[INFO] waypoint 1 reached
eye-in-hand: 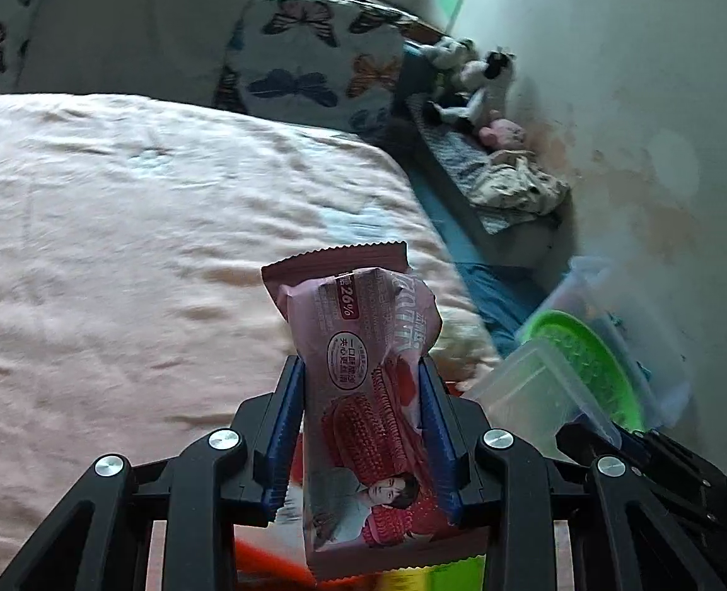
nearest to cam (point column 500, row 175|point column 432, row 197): point column 500, row 175
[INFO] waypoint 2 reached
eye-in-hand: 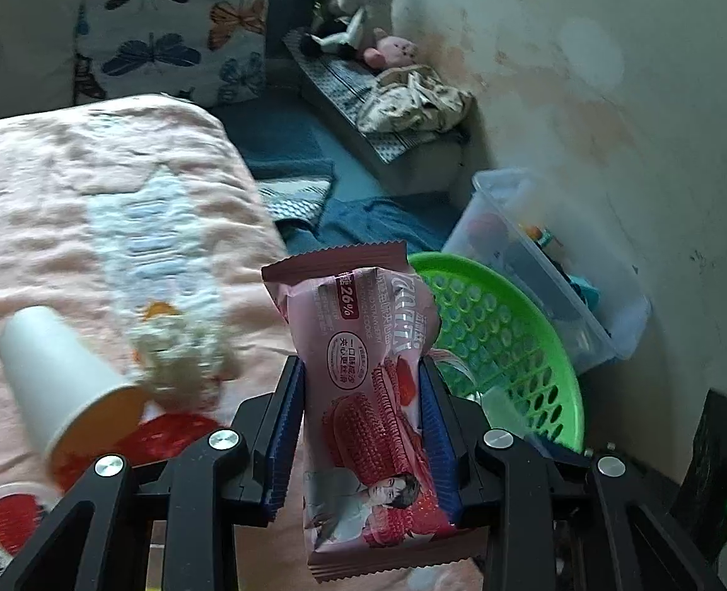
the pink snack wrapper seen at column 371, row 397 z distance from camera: 12.3 centimeters
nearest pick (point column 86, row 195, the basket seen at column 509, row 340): point column 86, row 195
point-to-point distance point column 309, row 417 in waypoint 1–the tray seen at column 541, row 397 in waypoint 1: 12.2 centimeters
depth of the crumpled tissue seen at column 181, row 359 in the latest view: 17.4 centimeters
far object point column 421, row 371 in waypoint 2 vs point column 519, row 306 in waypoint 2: point column 519, row 306 in waypoint 2
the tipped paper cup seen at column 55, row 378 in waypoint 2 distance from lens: 14.2 centimeters
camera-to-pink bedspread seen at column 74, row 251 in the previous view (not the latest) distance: 23.5 centimeters
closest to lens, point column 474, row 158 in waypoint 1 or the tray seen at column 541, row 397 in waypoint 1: the tray seen at column 541, row 397 in waypoint 1
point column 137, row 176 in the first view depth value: 31.0 centimeters
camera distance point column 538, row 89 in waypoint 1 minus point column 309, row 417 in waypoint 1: 99.2 centimeters
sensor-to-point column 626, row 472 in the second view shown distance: 6.7 centimeters
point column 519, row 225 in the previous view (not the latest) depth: 101.5 centimeters
